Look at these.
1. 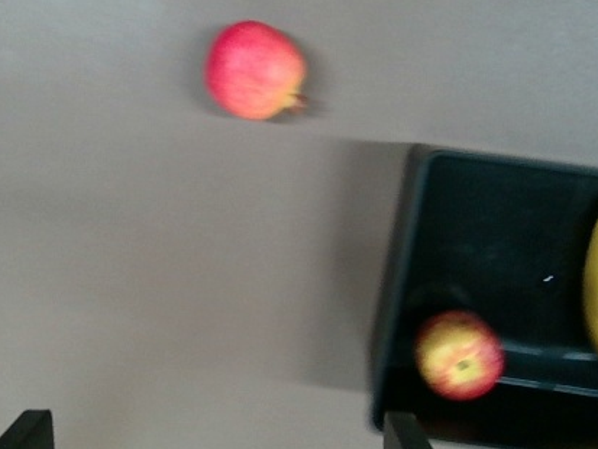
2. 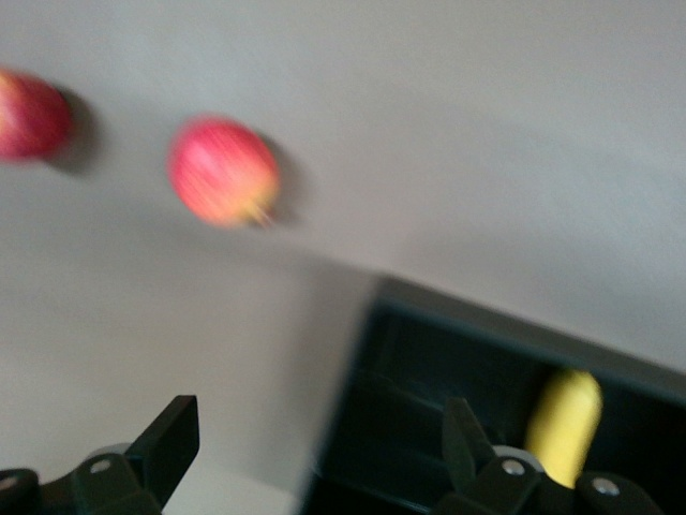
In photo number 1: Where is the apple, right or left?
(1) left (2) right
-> (2)
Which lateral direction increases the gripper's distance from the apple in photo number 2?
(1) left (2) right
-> (2)
